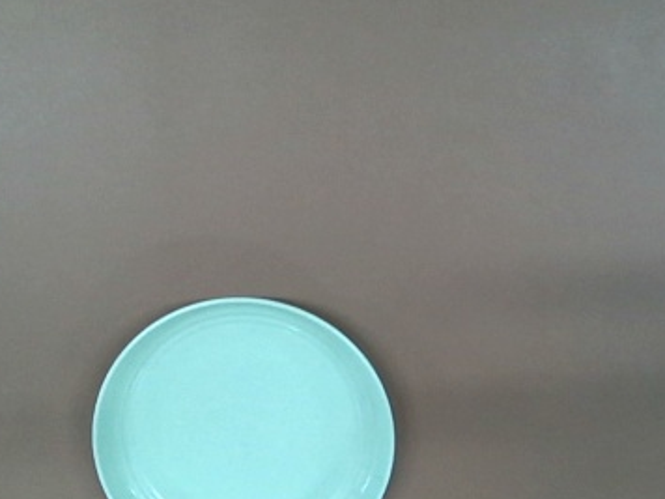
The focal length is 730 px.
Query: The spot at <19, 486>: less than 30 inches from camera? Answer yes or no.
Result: Yes.
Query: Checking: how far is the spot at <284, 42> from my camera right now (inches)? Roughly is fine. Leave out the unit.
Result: 18
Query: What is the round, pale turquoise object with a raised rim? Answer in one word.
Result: Plate
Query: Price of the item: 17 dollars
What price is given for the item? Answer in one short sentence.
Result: The item's price is 17 dollars.
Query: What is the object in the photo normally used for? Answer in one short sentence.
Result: It is normally used for serving or holding food.
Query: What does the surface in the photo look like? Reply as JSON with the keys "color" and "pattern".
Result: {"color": "greyish brown", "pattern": "plain"}
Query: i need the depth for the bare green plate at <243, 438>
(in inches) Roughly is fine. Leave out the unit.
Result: 19
